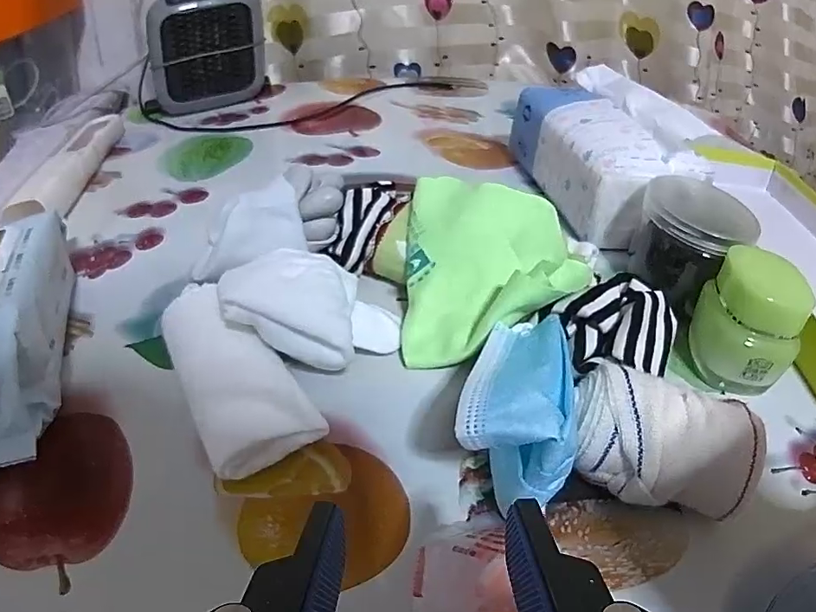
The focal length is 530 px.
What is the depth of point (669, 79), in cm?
66.3
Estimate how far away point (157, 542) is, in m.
0.18
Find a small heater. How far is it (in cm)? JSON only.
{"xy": [204, 33], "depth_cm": 41.2}
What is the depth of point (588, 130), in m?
0.29
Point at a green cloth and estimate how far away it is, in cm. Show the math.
Pixel: (488, 259)
Edge pixels: (406, 271), (590, 282)
Size in pixels = sqrt((590 - 406)**2 + (282 - 271)**2) = 184 px
True size ~ 8.6 cm
Depth = focal length * true size / size in pixels = 530 * 8.6 / 184 = 24.8 cm
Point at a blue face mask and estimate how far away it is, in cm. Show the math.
Pixel: (517, 403)
Edge pixels: (456, 423), (574, 407)
Size in pixels = sqrt((574 - 456)**2 + (423 - 407)**2) = 119 px
True size ~ 3.8 cm
Depth = focal length * true size / size in pixels = 530 * 3.8 / 119 = 16.9 cm
